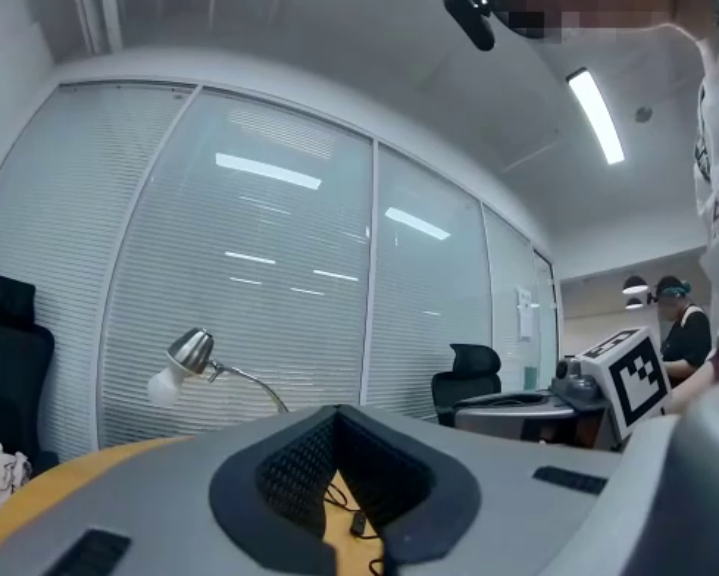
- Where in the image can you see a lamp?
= (193, 357)
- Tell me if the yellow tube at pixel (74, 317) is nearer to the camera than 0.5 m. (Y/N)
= No yellow tube visible.
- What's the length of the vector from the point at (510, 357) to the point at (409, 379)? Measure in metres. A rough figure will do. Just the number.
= 1.1
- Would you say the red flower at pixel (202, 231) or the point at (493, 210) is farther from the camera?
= No red flower visible.
